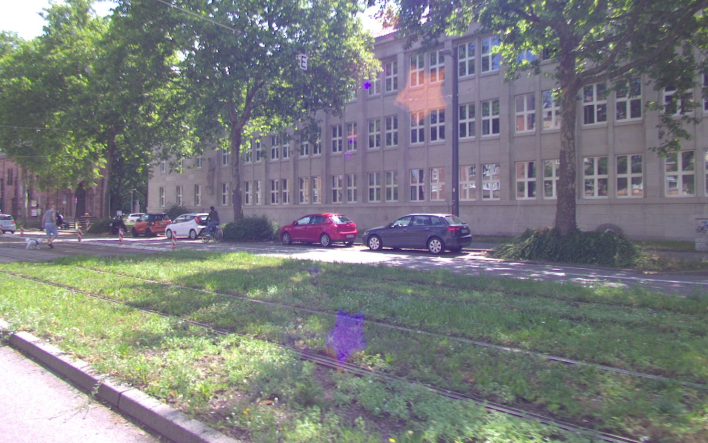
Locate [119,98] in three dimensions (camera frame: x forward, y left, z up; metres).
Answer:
(24.55, 12.55, 6.41)

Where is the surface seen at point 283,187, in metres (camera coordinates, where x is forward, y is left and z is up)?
(37.38, 5.61, 2.61)

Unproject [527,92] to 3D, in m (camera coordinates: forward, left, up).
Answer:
(25.31, -9.14, 6.60)

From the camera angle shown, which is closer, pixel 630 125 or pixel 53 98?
pixel 630 125

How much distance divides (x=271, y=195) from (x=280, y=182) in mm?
1632

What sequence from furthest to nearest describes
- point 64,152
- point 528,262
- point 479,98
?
point 64,152, point 479,98, point 528,262

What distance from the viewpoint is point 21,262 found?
1321 cm

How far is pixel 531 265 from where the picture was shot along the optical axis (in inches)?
570

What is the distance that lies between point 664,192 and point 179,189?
40.0 meters

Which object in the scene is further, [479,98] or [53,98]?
[53,98]

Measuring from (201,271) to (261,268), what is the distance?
1540mm

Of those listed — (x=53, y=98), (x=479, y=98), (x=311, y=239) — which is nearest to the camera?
(x=311, y=239)

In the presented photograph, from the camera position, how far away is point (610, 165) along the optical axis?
2296cm

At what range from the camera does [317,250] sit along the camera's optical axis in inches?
770

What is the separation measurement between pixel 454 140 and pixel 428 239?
7201mm

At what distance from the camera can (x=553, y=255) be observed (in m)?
14.6

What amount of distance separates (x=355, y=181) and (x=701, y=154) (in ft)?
62.4

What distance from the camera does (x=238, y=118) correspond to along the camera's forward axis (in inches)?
1040

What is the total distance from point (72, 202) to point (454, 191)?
6014cm

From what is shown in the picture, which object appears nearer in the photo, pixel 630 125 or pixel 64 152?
pixel 630 125

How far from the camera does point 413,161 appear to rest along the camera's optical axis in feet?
97.4

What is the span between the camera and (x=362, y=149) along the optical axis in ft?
105

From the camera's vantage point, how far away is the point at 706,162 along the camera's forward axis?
20912mm
